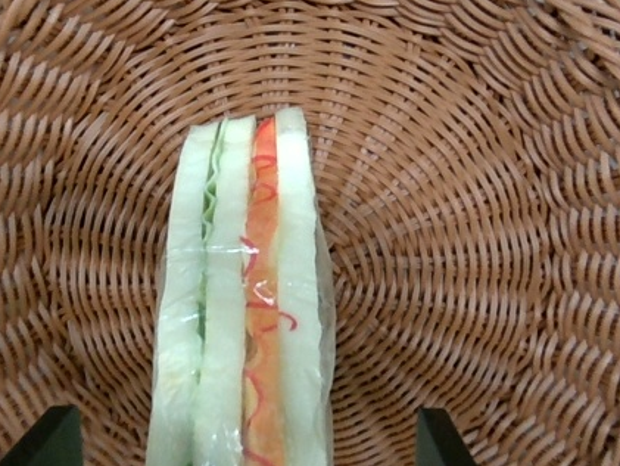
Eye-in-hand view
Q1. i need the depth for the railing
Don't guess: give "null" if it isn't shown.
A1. null

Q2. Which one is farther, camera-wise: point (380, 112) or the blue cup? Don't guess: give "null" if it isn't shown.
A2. null

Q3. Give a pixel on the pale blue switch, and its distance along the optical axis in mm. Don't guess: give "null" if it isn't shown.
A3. null

Q4. Point to a sandwich, then give the depth in mm. Don't guess: give "null" if it isn't shown.
A4. (243, 344), 163 millimeters

